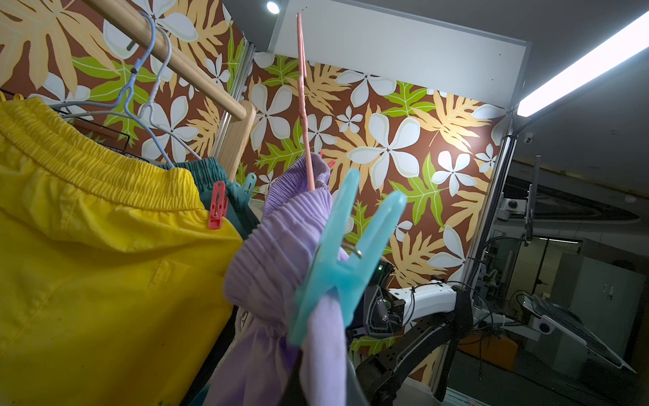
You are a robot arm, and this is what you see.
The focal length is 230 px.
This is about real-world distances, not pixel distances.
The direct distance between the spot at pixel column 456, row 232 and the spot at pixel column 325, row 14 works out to 0.943 meters.
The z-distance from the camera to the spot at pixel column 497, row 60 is 0.842 meters.
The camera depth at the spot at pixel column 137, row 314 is 0.215 meters.
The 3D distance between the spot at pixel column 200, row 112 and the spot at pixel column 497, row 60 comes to 1.098 meters.
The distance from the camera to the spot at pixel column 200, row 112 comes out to 0.810 meters.
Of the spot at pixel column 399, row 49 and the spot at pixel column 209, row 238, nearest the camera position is the spot at pixel column 209, row 238.
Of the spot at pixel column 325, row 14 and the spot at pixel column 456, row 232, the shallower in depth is the spot at pixel column 456, row 232.
